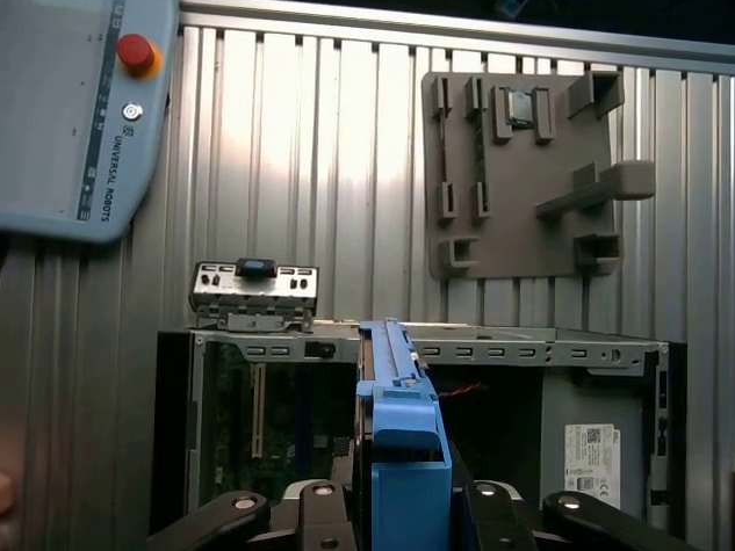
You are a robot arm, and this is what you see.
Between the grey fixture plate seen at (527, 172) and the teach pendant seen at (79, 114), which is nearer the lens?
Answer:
the teach pendant
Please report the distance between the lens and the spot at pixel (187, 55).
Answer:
~18.2 in
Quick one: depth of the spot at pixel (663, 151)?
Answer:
~20.3 in
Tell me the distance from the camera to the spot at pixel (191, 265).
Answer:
~17.9 in
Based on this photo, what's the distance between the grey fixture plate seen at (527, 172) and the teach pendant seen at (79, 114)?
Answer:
~17.4 in
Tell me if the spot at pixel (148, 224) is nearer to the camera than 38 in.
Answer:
yes
